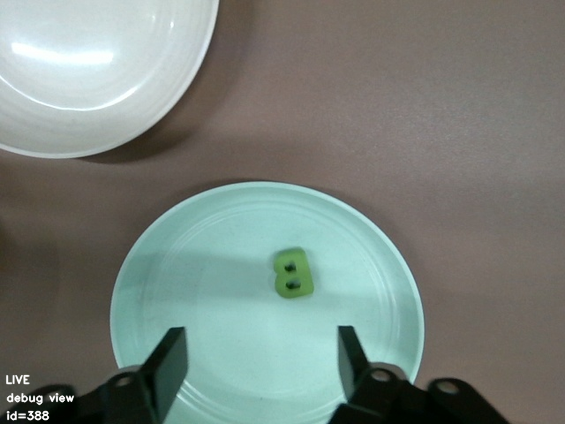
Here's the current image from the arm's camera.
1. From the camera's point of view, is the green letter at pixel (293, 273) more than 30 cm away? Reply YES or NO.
NO
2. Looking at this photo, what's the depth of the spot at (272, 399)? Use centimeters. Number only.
24.7
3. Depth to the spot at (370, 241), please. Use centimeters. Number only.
20.7
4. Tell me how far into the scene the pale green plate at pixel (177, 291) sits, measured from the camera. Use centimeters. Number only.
22.9
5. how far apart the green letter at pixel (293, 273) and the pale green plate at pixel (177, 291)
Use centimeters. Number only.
7.9
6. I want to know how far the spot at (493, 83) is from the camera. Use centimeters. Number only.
20.3
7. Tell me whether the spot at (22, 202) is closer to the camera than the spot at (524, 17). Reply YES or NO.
NO
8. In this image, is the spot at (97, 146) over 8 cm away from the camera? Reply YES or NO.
YES
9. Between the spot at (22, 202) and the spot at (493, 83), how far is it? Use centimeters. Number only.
31.3
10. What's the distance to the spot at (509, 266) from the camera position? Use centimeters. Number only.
22.5
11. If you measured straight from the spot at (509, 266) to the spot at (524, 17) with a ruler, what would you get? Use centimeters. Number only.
15.1
